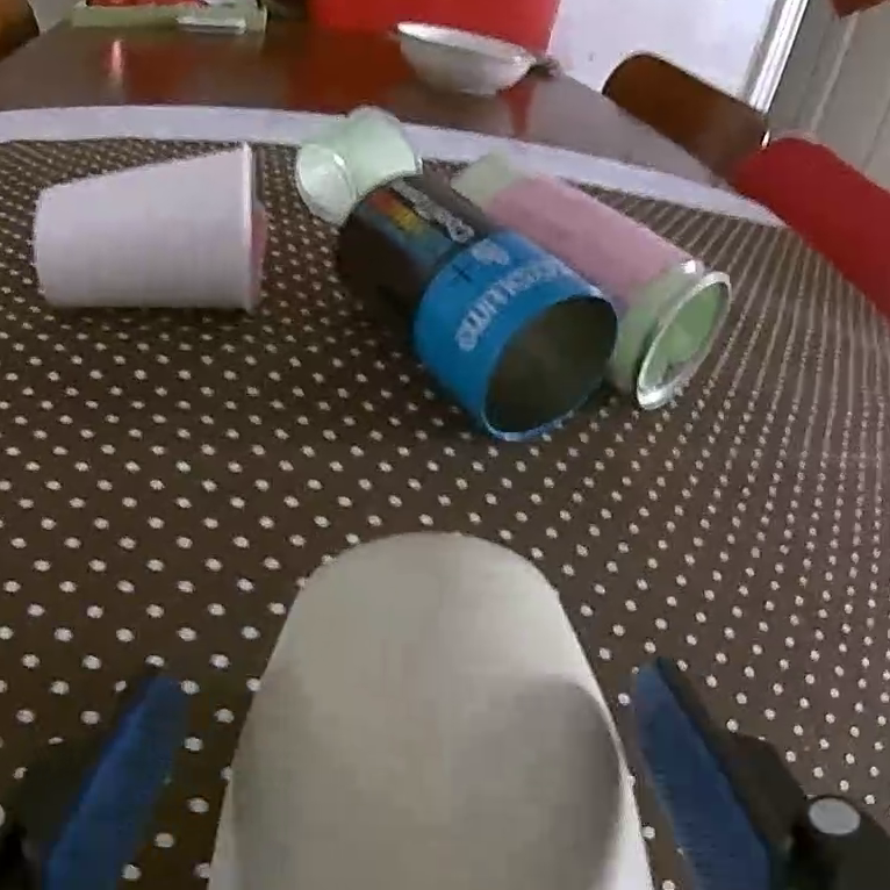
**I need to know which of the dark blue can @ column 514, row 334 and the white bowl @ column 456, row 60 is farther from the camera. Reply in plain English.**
Of the dark blue can @ column 514, row 334 and the white bowl @ column 456, row 60, the more remote from the camera is the white bowl.

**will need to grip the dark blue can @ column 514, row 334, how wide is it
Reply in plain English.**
The span of the dark blue can @ column 514, row 334 from edge to edge is 2.3 inches.

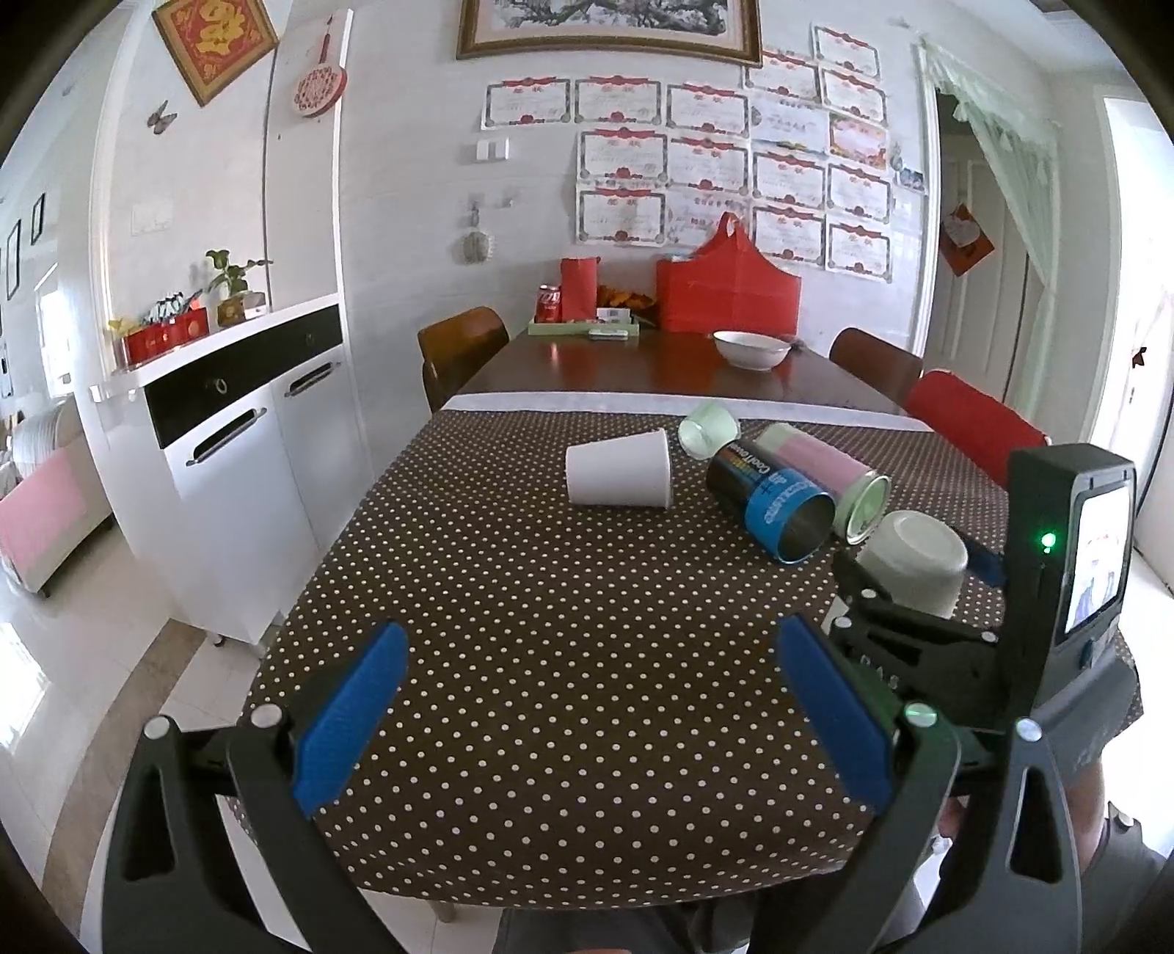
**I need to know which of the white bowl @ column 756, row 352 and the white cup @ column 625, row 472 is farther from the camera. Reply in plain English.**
Of the white bowl @ column 756, row 352 and the white cup @ column 625, row 472, the more remote from the camera is the white bowl.

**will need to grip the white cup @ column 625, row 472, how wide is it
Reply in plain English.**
The span of the white cup @ column 625, row 472 from edge to edge is 2.3 inches.

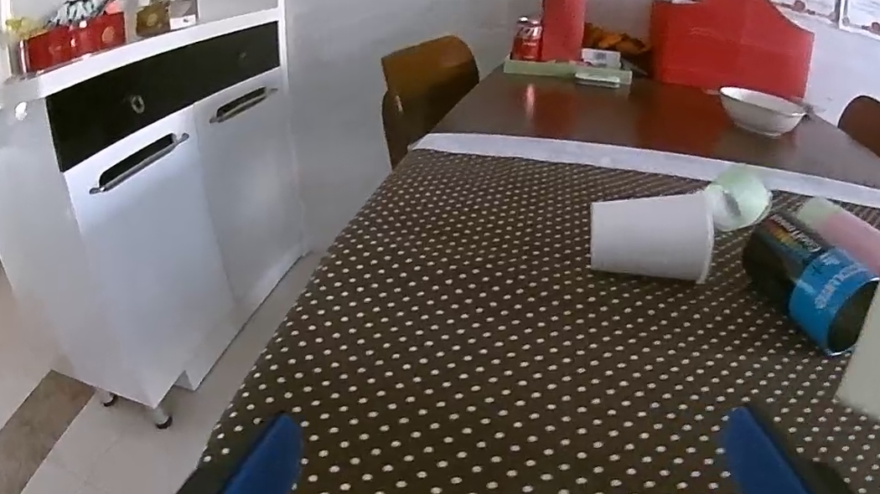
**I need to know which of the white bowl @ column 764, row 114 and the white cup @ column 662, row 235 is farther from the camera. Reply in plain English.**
Of the white bowl @ column 764, row 114 and the white cup @ column 662, row 235, the more remote from the camera is the white bowl.

